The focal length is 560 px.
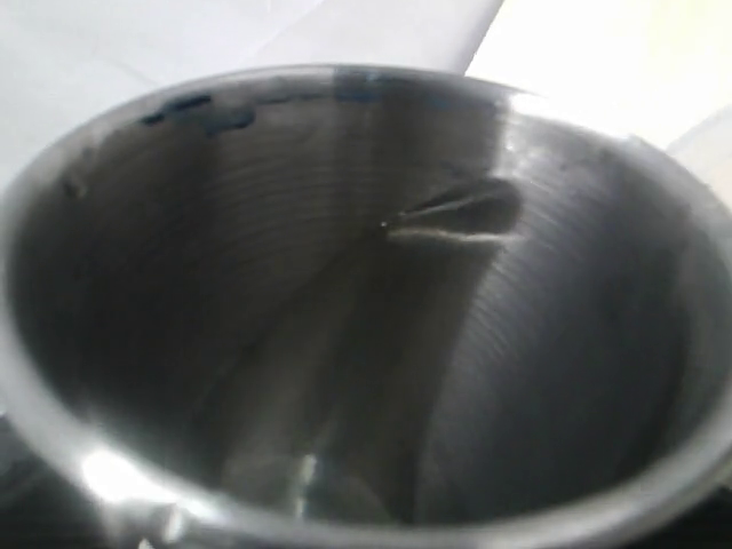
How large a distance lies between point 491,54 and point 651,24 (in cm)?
14.7

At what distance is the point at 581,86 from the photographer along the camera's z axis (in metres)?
0.427

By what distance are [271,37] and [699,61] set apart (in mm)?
293

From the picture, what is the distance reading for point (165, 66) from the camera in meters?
0.367

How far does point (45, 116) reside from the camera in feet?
1.053

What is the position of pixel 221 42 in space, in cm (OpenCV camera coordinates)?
(-9.9, -14.3, 39.3)

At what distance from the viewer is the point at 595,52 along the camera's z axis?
1.448 ft

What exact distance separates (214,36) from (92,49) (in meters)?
0.084

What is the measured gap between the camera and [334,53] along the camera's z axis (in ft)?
1.515

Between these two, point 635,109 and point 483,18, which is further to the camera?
point 483,18

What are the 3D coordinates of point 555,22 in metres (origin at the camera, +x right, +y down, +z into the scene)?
(0.169, -0.200, 0.500)

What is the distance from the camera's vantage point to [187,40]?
0.376 m

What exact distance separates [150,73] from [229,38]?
6.6 centimetres

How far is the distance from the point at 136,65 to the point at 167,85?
0.84 inches

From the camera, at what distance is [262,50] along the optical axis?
41.6 centimetres

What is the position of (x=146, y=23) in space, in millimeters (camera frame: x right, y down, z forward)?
(-137, -142, 358)

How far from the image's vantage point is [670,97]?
366 millimetres

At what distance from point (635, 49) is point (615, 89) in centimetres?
4.0

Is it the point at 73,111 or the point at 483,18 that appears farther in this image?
the point at 483,18

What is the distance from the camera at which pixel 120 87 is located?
1.142 ft
